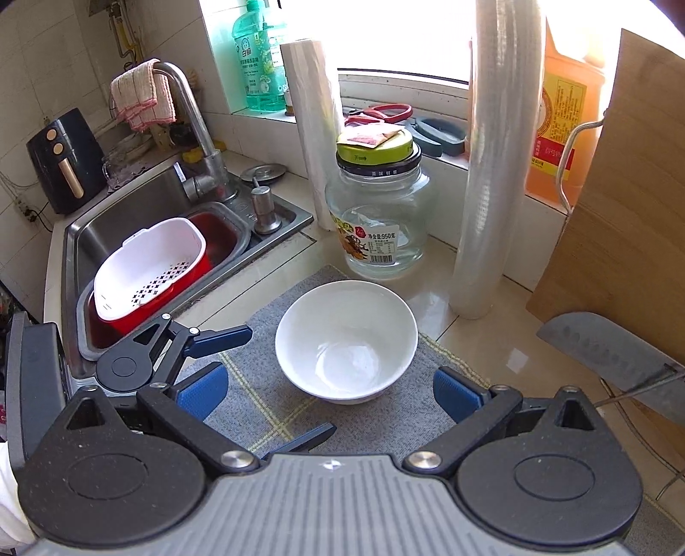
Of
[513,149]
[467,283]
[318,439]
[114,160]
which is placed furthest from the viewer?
[114,160]

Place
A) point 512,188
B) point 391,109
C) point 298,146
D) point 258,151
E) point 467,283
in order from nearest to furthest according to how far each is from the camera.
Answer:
1. point 512,188
2. point 467,283
3. point 391,109
4. point 298,146
5. point 258,151

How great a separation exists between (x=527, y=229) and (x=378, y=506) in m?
0.31

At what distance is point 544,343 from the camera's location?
0.26 meters

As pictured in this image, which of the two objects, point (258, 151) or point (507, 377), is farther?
point (258, 151)

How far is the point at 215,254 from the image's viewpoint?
0.45 metres

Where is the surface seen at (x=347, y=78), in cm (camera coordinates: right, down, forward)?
(2.8, -36.6, 45.4)

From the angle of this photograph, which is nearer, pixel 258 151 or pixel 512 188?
pixel 512 188

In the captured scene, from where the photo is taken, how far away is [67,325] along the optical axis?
0.38m

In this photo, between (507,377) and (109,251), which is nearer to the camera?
(507,377)

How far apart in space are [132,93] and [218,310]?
40.5 centimetres

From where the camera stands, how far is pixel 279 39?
0.43m

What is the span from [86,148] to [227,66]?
1.818ft

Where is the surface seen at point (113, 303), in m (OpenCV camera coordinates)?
(-0.352, 0.018, 0.430)

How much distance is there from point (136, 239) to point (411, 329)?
489mm

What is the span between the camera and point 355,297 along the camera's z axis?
0.28m

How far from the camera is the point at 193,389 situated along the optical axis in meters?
0.10

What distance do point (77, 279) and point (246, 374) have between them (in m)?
0.50

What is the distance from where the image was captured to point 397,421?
23.8 cm

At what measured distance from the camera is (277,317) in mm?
329

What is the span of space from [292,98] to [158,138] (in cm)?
81.9

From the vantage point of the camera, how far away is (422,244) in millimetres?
332

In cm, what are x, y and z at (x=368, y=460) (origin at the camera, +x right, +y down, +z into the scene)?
(0.7, 3.1, 5.3)
